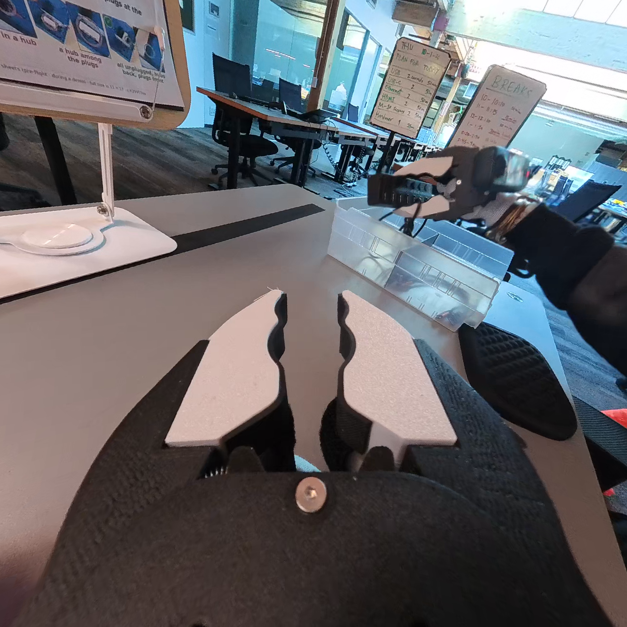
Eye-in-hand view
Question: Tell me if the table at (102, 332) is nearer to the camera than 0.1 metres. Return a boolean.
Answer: False

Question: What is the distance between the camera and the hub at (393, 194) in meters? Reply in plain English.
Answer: It's roughly 0.42 metres from the lens.

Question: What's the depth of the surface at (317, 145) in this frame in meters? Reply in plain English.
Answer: Approximately 3.41 metres.

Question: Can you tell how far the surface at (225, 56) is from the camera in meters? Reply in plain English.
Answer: Depth: 4.41 metres.

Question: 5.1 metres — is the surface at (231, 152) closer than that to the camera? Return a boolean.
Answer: True

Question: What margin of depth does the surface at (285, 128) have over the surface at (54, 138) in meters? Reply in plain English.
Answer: 0.91 metres farther.

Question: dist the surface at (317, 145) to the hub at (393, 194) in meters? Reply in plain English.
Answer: About 3.59 metres, straight-line.

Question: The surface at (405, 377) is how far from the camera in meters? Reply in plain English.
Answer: About 0.08 metres from the camera.

